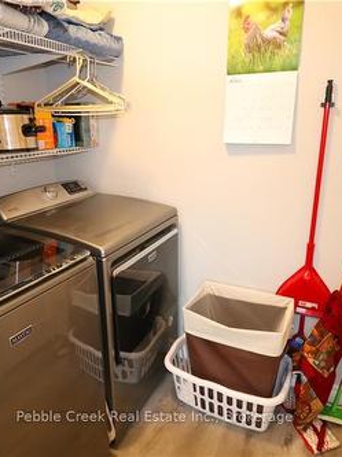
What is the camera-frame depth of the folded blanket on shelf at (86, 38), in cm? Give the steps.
Opposite edges: (38, 15), (122, 40)
Physical span parallel to the image plane ~ 38.5 cm
Apparent span = sqrt((122 - 38)**2 + (40 - 15)**2) = 88 px
Focal length ~ 350 px
Distance = focal length * physical span / apparent span = 350 * 38.5 / 88 = 153.1 cm
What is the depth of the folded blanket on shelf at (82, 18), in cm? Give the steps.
Opposite edges: (59, 13), (112, 19)
Physical span parallel to the image plane ~ 24.2 cm
Apparent span = sqrt((112 - 59)**2 + (19 - 13)**2) = 53 px
Distance = focal length * physical span / apparent span = 350 * 24.2 / 53 = 159.8 cm
